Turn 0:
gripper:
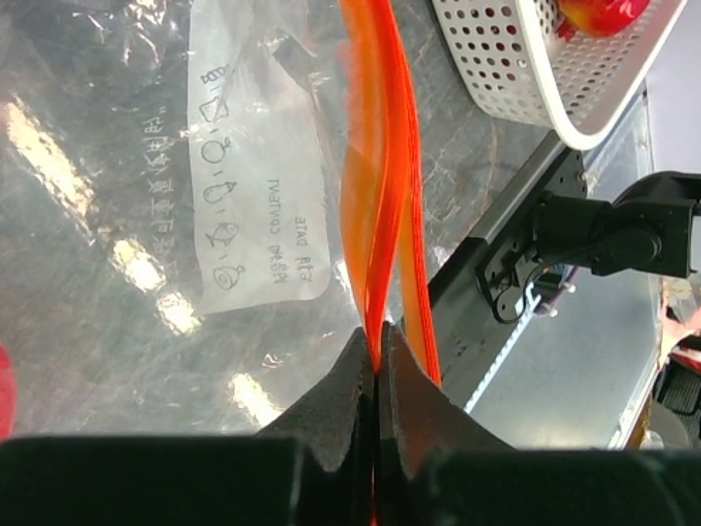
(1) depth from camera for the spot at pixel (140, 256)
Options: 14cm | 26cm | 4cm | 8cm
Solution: 26cm
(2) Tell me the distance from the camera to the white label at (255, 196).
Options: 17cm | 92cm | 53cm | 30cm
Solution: 30cm
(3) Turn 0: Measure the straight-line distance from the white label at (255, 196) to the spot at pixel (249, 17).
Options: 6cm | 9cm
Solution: 9cm
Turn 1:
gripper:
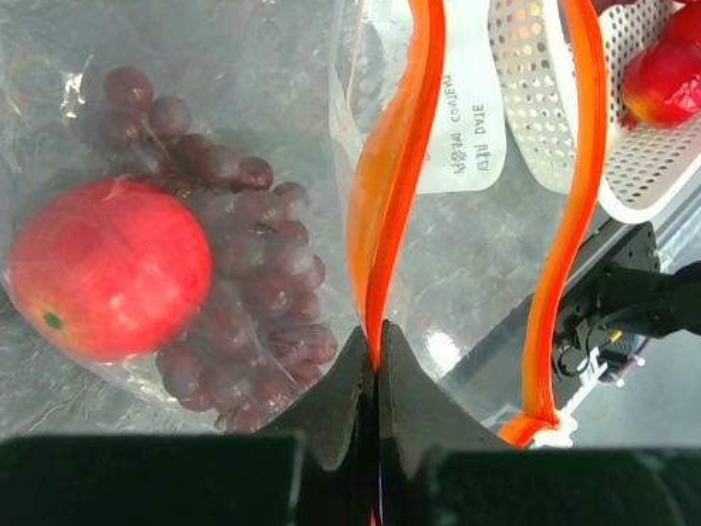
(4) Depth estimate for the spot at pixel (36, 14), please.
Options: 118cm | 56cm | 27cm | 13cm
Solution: 27cm
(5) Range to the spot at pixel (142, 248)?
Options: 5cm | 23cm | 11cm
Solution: 23cm
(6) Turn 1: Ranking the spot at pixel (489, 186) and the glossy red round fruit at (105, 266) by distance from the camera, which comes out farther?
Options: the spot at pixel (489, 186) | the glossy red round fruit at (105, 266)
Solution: the spot at pixel (489, 186)
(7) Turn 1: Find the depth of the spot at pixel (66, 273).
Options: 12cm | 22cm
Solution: 22cm
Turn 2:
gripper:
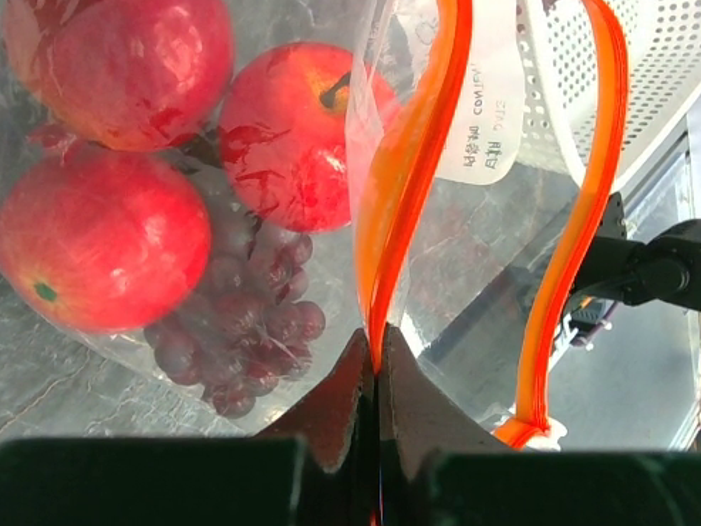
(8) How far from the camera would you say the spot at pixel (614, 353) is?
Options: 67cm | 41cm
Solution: 67cm
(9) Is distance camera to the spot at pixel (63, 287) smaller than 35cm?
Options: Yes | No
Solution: Yes
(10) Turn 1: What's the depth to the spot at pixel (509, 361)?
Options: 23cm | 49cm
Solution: 49cm
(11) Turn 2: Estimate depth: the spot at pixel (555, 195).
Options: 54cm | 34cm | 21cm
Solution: 54cm
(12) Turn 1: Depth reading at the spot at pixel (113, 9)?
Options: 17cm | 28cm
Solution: 28cm
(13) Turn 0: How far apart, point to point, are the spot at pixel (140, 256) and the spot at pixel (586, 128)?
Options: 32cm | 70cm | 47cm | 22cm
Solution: 32cm
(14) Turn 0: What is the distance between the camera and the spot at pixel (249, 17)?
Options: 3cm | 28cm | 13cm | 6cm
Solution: 28cm
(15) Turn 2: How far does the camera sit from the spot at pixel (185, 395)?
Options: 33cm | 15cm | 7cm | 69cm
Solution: 33cm
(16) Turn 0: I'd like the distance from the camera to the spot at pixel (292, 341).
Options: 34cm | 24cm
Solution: 34cm
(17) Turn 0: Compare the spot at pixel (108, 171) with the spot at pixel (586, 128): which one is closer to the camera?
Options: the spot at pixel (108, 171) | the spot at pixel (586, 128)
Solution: the spot at pixel (108, 171)
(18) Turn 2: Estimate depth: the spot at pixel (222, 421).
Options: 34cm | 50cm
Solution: 34cm
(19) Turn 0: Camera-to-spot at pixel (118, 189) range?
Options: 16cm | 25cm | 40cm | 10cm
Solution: 25cm
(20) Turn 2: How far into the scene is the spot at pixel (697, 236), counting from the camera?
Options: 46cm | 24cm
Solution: 46cm
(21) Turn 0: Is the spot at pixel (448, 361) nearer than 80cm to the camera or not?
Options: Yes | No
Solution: Yes
